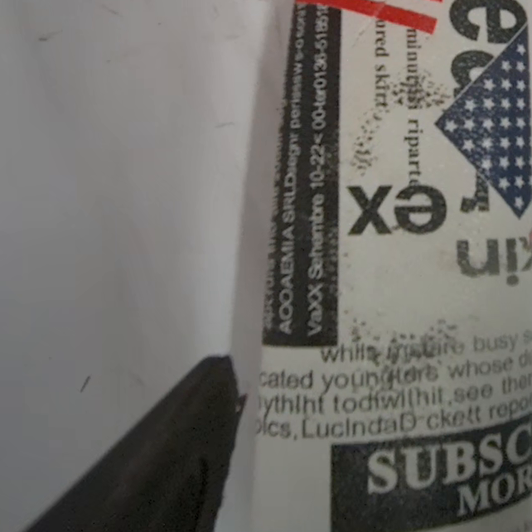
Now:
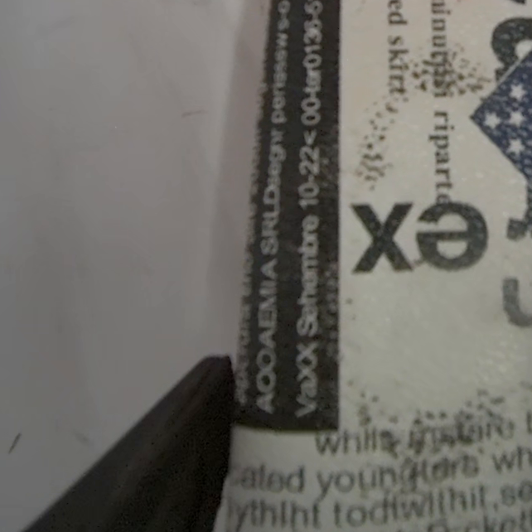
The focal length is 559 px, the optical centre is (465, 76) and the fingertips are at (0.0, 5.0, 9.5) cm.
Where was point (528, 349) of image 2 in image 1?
[475, 292]
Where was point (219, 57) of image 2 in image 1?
[246, 80]
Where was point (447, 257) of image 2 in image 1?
[416, 224]
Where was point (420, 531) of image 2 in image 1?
[395, 418]
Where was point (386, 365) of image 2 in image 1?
[371, 300]
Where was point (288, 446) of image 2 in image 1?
[301, 356]
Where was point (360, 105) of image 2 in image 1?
[354, 115]
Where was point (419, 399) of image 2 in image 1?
[395, 324]
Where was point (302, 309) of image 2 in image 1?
[312, 260]
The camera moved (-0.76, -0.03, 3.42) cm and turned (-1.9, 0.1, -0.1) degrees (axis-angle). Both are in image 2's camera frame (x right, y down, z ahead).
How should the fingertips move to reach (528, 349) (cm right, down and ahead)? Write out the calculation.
In image 1: (475, 292)
Lens distortion: small
Without the rotation = (475, 292) rotated by (1.9, -0.1, 0.1) degrees = (474, 271)
Shift in y = 271 − 349 = -78 px
Pixels from centre = 271 − 76 = 195 px
Depth = (focal length × move down − pixels from centre × move ahead) / shift = (559 × (-0.03) − 195 × 3.42) / (-78) = (-16.77 − 666.9) / (-78) = -683.67 / (-78) = 8.8 cm
Right of the camera ≈ 1.0 cm
Down from the camera ≈ 4.0 cm
Offset = (right, down, depth) − fingertips = (1.0, 4.0, 8.8) − (0.0, 5.0, 9.5) = (1.0, -1.0, -0.7) cm
Is that point where the fingertips would close? maybe
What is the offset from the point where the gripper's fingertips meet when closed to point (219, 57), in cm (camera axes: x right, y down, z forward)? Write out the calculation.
In image 1: (246, 80)
Lens distortion: small
Without the rotation = (246, 80) rotated by (1.9, -0.1, 0.1) degrees = (245, 61)
Shift in x = 245 − 219 = 26 px
Pixels from centre = 245 − 465 = -220 px
Depth = (focal length × move right − pixels from centre × move ahead) / shift = (559 × (-0.76) − (-220) × 3.42) / 26 = (-424.84 − (-752.4)) / 26 = 327.56 / 26 = 12.6 cm
Right of the camera = (x − centre x) × depth / focal length = (219 − 465) × 12.6 / 559 = -5.5 cm
Down from the camera = (y − centre y) × depth / focal length = (57 − 76) × 12.6 / 559 = -0.4 cm
Offset = (right, down, depth) − fingertips = (-5.5, -0.4, 12.6) − (0.0, 5.0, 9.5) = (-5.5, -5.4, 3.1) cm
Is that point where the fingertips would close? no
